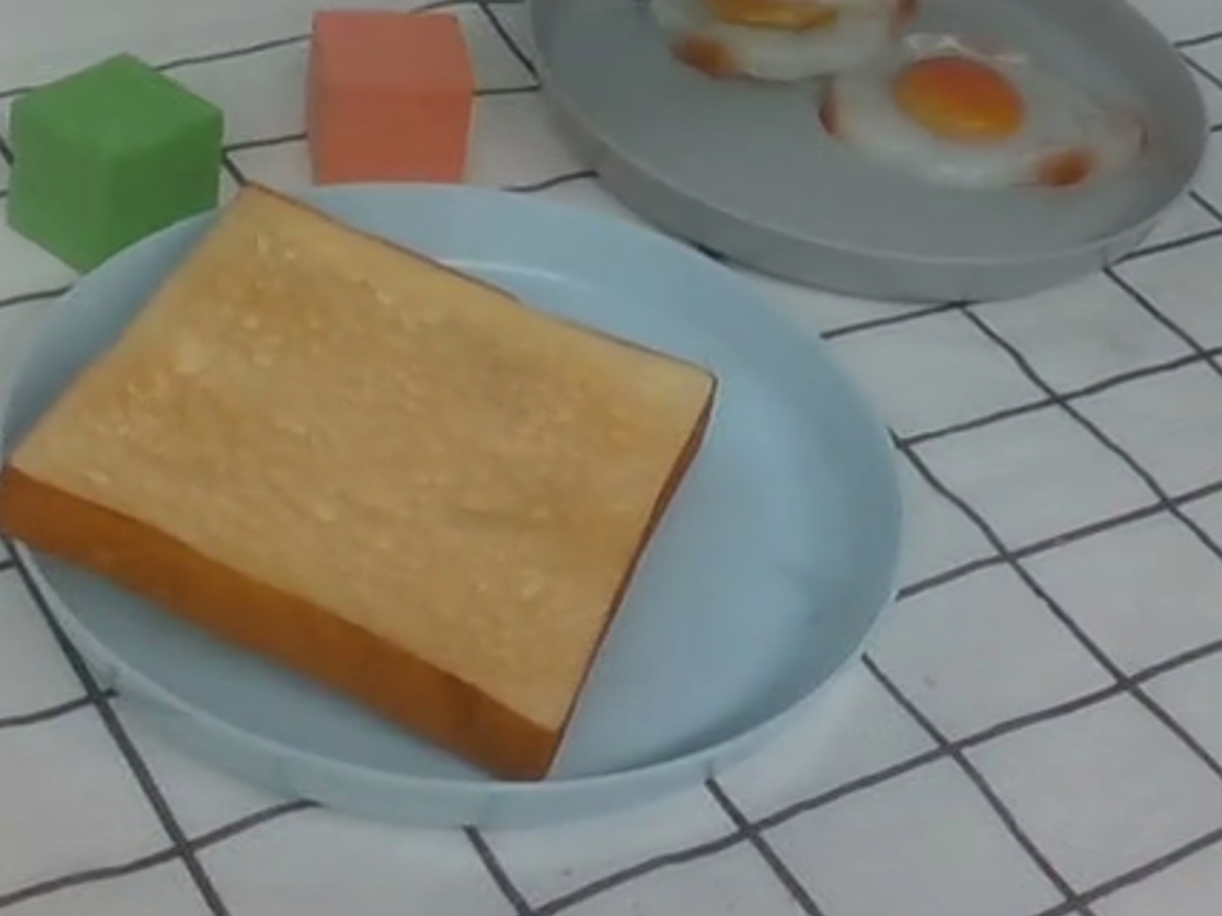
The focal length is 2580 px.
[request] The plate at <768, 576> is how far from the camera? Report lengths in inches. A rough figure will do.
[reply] 22 inches
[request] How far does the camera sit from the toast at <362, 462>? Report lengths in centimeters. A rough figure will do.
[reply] 51 centimeters
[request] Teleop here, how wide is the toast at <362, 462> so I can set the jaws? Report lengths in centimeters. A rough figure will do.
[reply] 12 centimeters
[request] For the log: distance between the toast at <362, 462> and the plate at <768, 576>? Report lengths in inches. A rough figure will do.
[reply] 4 inches
